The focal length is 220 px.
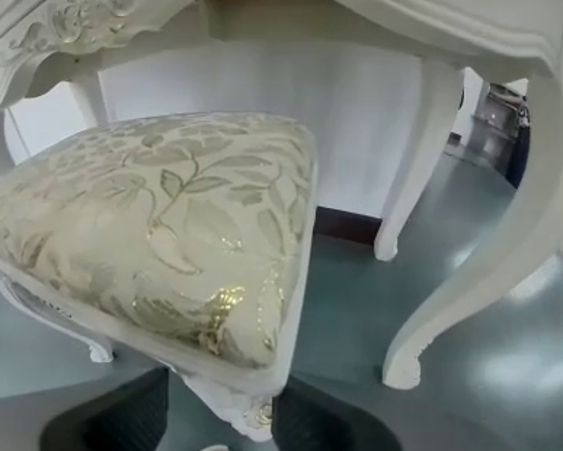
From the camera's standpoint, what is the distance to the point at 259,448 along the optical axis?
262mm

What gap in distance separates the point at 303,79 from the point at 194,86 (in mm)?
273

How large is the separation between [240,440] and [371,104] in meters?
0.741

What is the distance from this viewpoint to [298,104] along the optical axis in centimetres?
53.5

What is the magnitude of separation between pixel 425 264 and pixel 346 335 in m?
0.396

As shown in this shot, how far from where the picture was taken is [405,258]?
0.694m

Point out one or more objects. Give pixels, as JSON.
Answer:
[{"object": "stool", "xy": [152, 233]}]

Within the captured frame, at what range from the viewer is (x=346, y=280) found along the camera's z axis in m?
0.606

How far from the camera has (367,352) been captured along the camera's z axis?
1.471 ft

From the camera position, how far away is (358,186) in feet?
2.122

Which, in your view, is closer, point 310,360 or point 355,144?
point 310,360

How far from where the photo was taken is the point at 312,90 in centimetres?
50.7

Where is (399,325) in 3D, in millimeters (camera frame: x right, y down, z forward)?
(309, 235, 514)

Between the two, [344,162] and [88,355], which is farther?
[344,162]

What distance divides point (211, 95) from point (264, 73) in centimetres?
14.7

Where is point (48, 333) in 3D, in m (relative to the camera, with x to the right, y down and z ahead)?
(-0.593, 0.266, 0.316)

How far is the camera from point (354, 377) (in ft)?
1.317

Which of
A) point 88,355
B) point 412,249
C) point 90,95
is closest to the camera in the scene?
point 88,355
